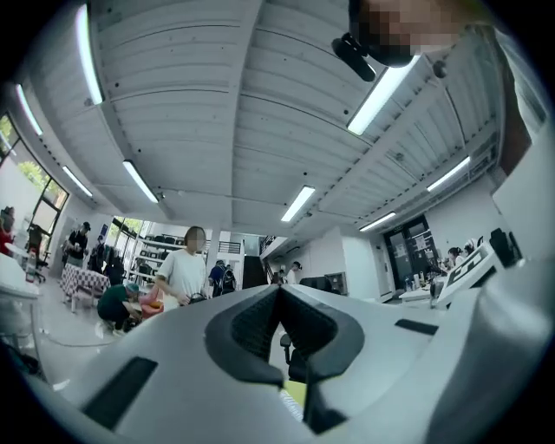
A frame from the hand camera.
> Find the depth of the spot at pixel x=302, y=204. In centimetres, please.
234
> Say which is nearer to the lens: the spot at pixel x=316, y=203 or the spot at pixel x=228, y=130.
spot at pixel x=228, y=130
> What's the straight distance from the spot at pixel x=302, y=204 over to the spot at pixel x=316, y=203 (centimetres)?
83
> Quick one: depth of the spot at pixel x=382, y=162 (centimetres)?
183
